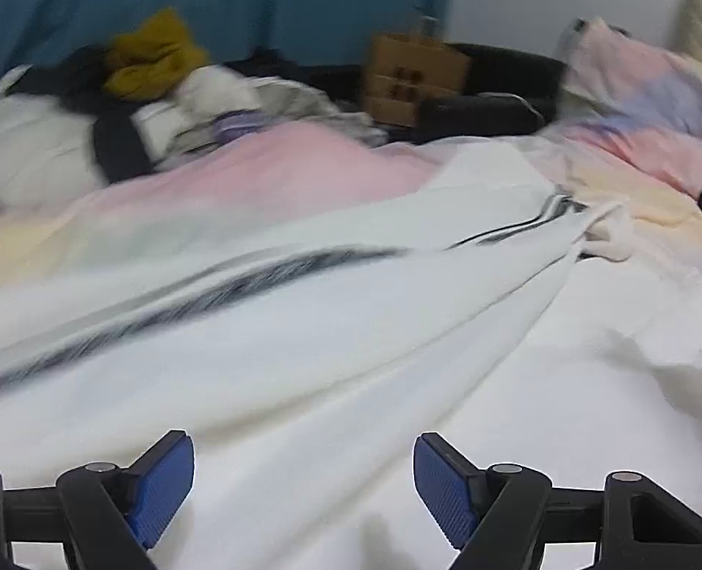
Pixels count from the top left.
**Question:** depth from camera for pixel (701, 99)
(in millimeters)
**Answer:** 922

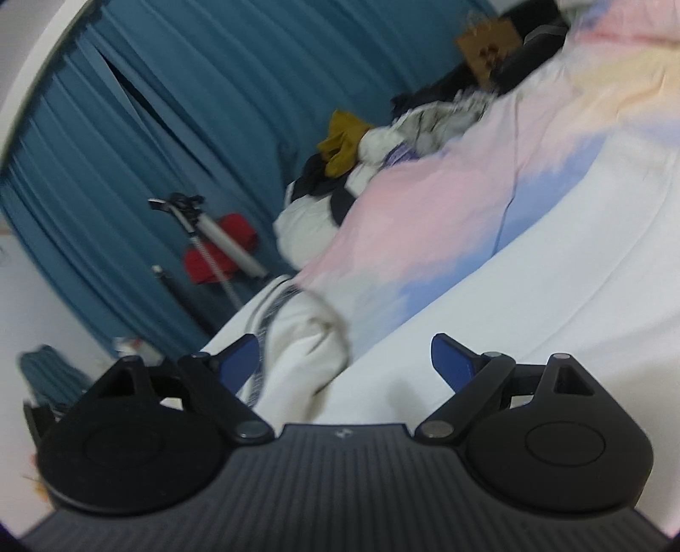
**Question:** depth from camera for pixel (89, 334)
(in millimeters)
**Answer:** 1630

